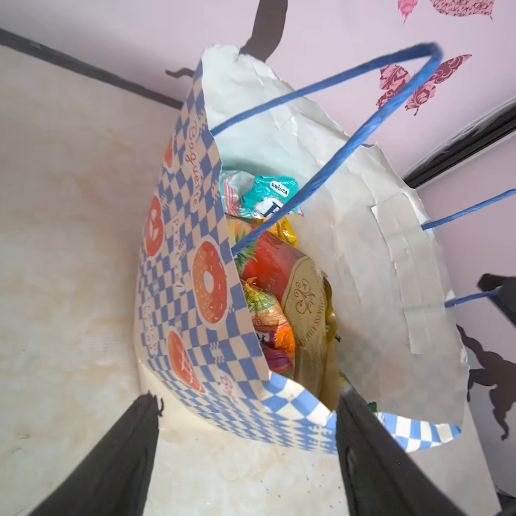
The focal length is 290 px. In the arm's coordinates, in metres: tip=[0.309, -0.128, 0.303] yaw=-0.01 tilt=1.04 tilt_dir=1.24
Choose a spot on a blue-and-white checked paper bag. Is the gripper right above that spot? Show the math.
Blue-and-white checked paper bag: pixel (361, 235)
Spot straight below the gripper: (117, 410)
Offset right in the image ≈ 0.212 m
Offset up in the image ≈ 0.171 m
Image right, in the arm's axes = (cos(yaw), sin(yaw)) = (cos(-0.01), sin(-0.01)) = (1.000, -0.010)
Image up, in the arm's axes = (-sin(yaw), cos(yaw)) = (0.010, 1.000)
Move = offset right × image right + offset up × image up = 0.212 × (1.000, -0.010) + 0.171 × (0.010, 1.000) = (0.214, 0.169) m
Target = tip + move = (0.309, -0.128) + (0.214, 0.169) = (0.523, 0.041) m
Distance to move = √(0.214² + 0.169²) = 0.273 m
Lined up (within 0.02 m)? 0.273 ≥ 0.02, so no
